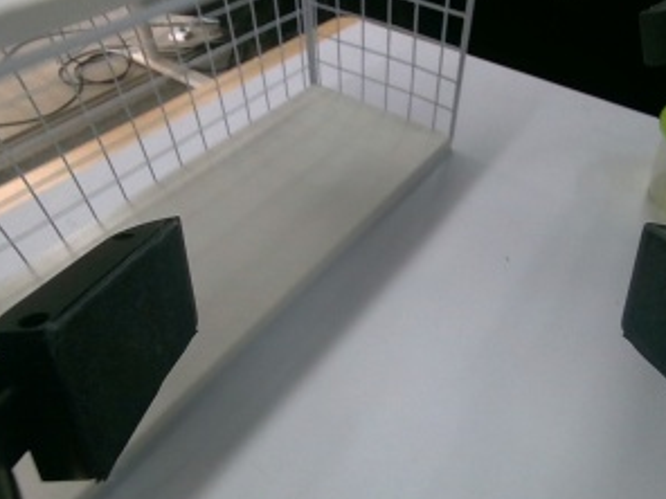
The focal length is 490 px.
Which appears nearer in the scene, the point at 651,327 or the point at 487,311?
the point at 651,327

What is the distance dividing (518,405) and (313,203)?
19.3cm

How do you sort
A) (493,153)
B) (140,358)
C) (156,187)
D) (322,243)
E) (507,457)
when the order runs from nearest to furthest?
(140,358) < (507,457) < (322,243) < (156,187) < (493,153)

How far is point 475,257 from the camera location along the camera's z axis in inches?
13.17

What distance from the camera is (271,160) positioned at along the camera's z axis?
39.5cm

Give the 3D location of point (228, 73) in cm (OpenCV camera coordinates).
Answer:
(-10.7, -18.3, 51.8)

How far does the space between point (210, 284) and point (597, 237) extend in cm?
27.4

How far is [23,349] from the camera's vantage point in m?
0.064

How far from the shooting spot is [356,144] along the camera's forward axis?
405 mm

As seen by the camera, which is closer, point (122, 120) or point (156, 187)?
point (156, 187)

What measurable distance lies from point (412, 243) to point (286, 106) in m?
0.191

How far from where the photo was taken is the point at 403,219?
1.189 feet

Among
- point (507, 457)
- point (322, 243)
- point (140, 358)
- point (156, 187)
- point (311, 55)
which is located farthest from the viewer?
point (311, 55)

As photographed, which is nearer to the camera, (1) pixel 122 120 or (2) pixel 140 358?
(2) pixel 140 358

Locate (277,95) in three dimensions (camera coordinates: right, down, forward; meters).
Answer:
(-0.051, -0.147, 0.472)

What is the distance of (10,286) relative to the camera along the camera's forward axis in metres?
0.316

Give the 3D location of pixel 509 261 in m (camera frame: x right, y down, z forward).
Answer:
(0.123, 0.008, 0.330)

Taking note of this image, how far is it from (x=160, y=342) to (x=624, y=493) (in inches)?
9.70

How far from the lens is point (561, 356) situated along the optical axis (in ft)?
0.916

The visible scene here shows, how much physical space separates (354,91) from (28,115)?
1.008ft

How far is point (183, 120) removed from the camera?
0.460 metres

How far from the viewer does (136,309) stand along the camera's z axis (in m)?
0.080

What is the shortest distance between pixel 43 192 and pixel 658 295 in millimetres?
421
